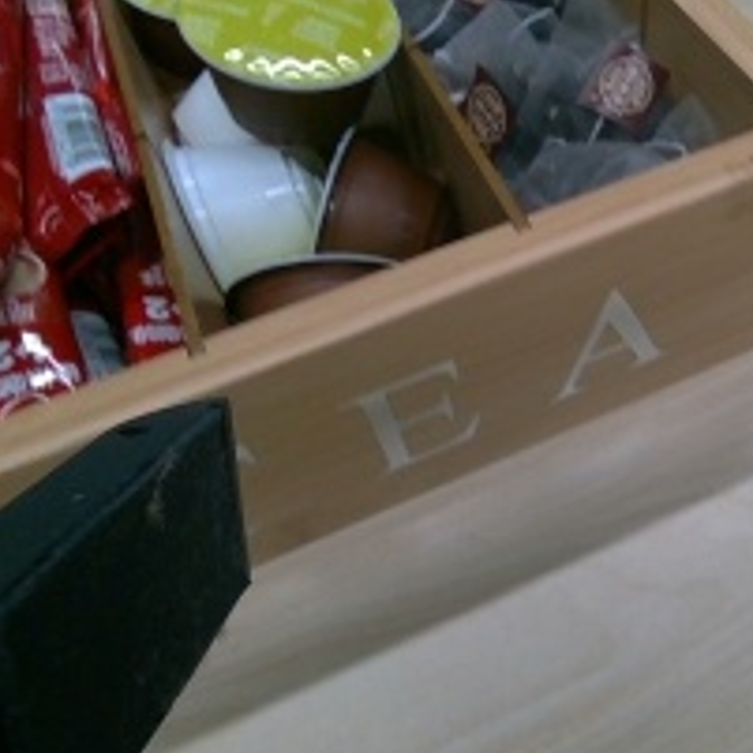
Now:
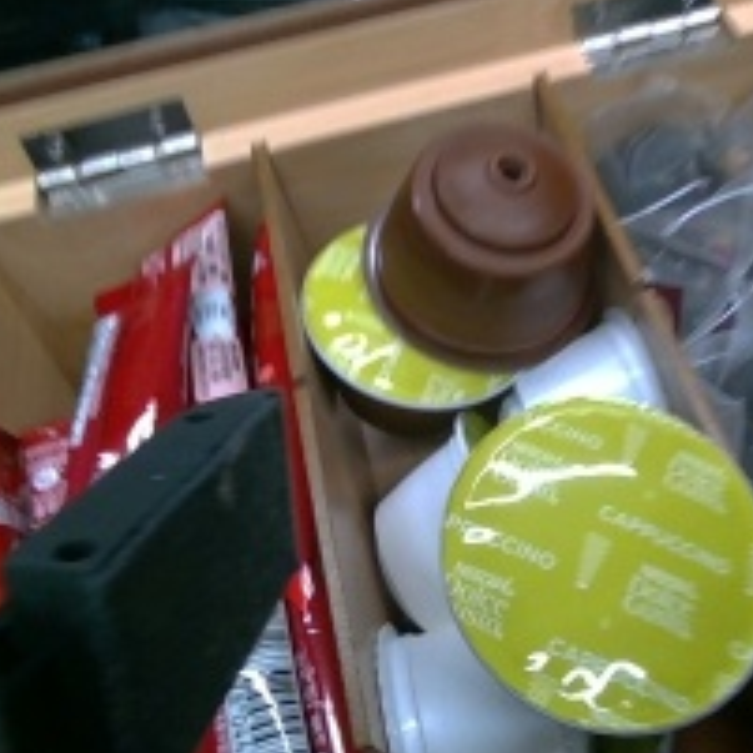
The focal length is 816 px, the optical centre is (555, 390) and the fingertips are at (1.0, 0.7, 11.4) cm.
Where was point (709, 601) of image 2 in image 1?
[349, 36]
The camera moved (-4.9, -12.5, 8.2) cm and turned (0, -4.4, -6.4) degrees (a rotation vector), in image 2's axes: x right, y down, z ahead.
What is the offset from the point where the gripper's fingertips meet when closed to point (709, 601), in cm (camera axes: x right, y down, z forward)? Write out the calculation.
Same point in image 1: (349, 36)
Lens distortion: small
Corrected for the turn = (349, 36) rotated by (0, 4.4, 6.4) degrees = (454, 24)
Shift in y = 24 - 601 = -577 px
Pixels from centre = 24 - 390 = -366 px
Depth = (focal length * move down - pixels from centre * move ahead) / shift = (816 * (-12.5) - (-366) * 8.2) / (-577) = (-10200 - (-3001.2)) / (-577) = -7198.8 / (-577) = 12.5 cm
Right of the camera = (x - centre x) * depth / focal length = (709 - 555) * 12.5 / 816 = 2.4 cm
Down from the camera = (y - centre y) * depth / focal length = (601 - 390) * 12.5 / 816 = 3.2 cm
Offset = (right, down, depth) - fingertips = (2.4, 3.2, 12.5) - (1.0, 0.7, 11.4) = (1.4, 2.5, 1.1) cm
Between the fingers? no
